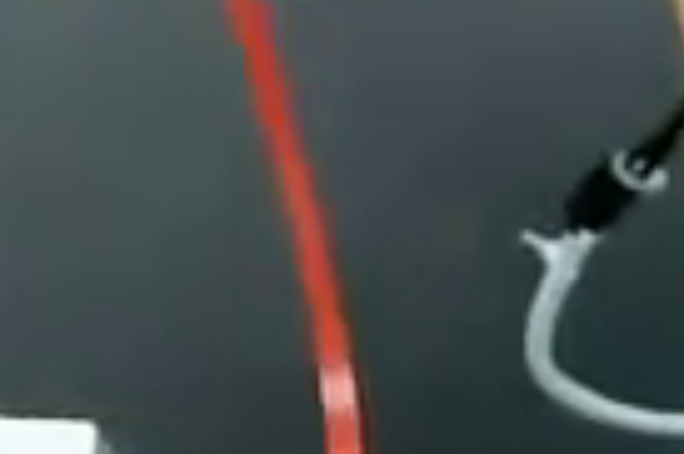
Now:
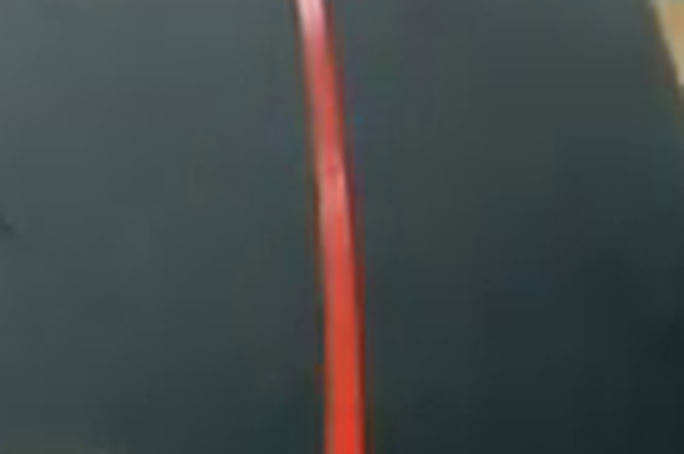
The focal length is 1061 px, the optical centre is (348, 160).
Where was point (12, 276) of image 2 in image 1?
[25, 239]
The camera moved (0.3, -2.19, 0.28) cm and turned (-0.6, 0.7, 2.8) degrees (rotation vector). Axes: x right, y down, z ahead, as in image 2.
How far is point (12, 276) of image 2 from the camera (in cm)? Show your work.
Same point in image 1: (25, 239)
Lens distortion: too large to triangulate
Estimated depth ≈ 69.0 cm
